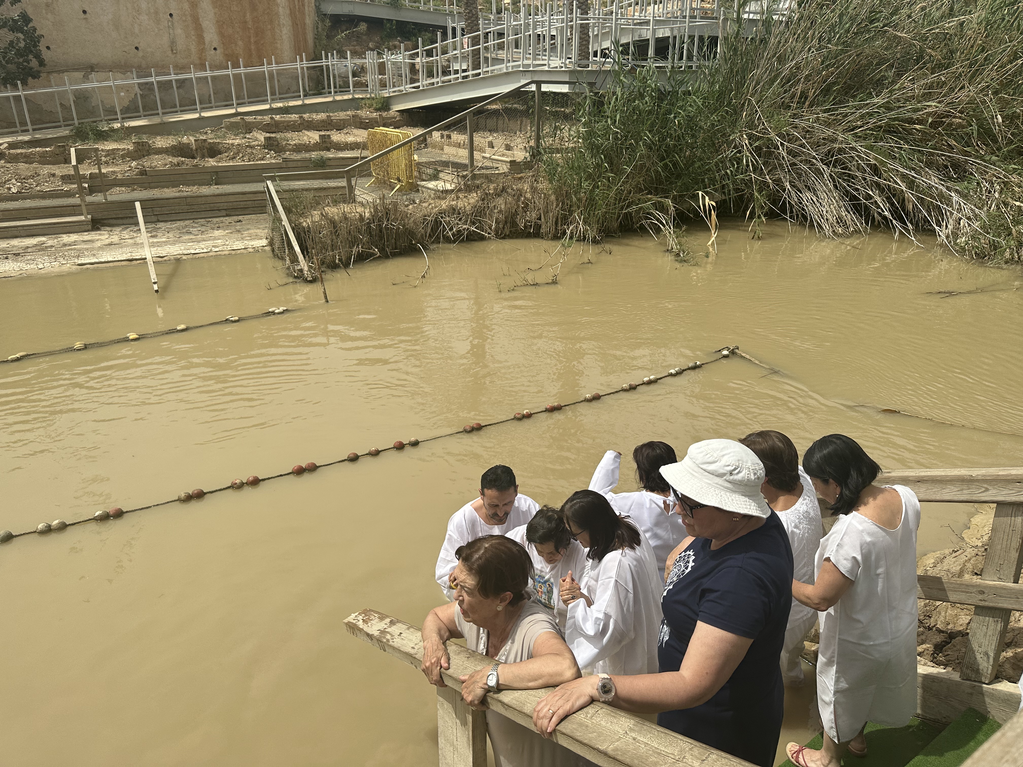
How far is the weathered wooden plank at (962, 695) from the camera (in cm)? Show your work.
Endpoints: (917, 690), (1017, 710)
Actual size ≈ 36.0 cm
Size in pixels = sqrt((1017 - 917)^2 + (710 - 690)^2) = 102 px
Focal length ≈ 730 px
Depth = focal length * actual size / size in pixels = 730 * 36.0 / 102 = 257.6 cm
